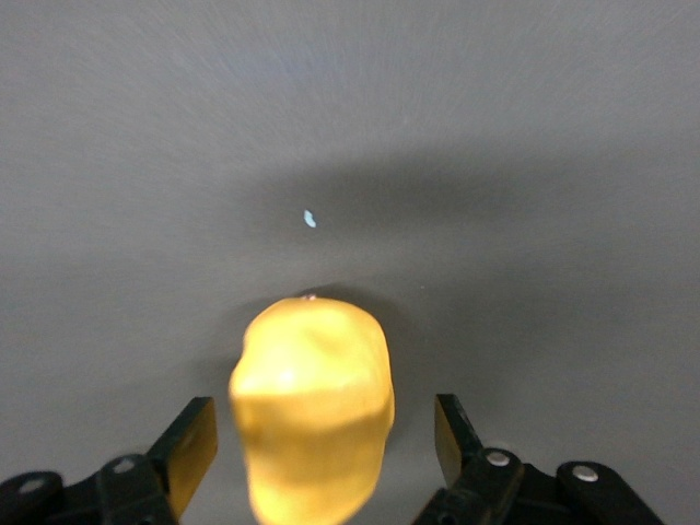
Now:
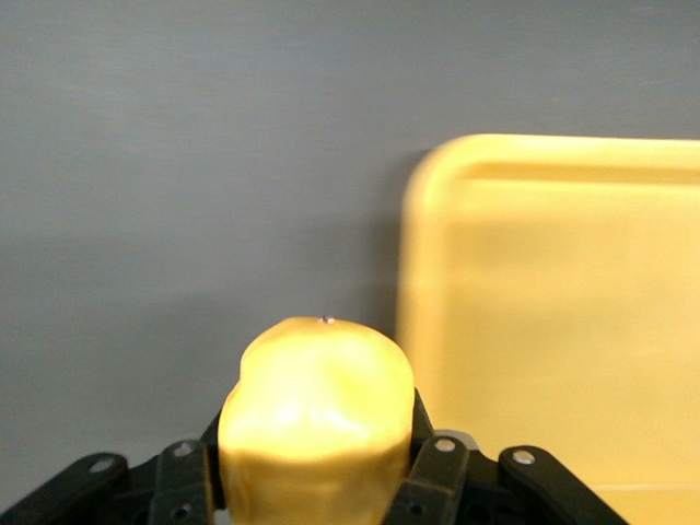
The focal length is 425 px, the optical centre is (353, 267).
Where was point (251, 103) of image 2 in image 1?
out of view
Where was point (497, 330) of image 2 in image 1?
out of view
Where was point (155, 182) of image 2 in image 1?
[637, 64]
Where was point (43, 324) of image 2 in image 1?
[449, 320]
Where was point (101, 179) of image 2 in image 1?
[552, 75]
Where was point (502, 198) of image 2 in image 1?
out of view
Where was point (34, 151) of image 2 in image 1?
[452, 44]
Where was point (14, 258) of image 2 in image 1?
[413, 226]
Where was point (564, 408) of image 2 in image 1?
out of view
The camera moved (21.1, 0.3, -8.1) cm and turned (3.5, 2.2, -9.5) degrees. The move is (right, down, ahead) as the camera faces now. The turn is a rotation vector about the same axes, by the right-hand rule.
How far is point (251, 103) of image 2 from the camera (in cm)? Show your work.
In image 1: out of view, so can't triangulate
Depth by eye ≈ 22.6 cm
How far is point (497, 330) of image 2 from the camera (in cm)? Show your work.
In image 1: out of view, so can't triangulate
Depth by eye ≈ 25.6 cm
